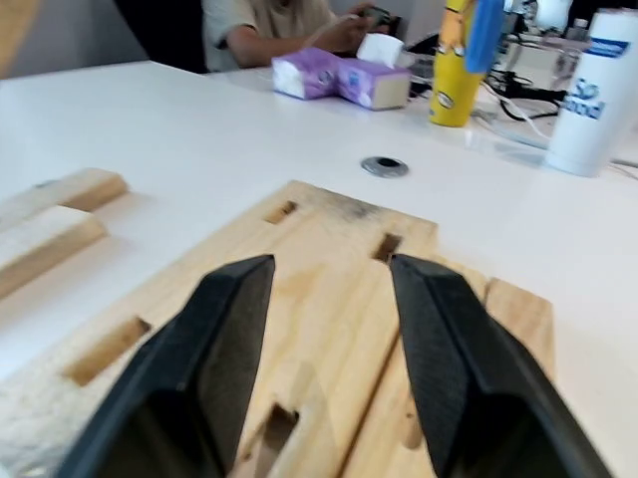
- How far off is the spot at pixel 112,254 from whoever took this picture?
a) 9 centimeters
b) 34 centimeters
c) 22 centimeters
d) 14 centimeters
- c
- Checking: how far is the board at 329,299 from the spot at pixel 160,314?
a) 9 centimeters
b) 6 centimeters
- a
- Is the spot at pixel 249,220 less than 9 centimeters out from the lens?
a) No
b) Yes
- a
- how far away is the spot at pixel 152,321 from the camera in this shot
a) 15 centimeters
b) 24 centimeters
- a
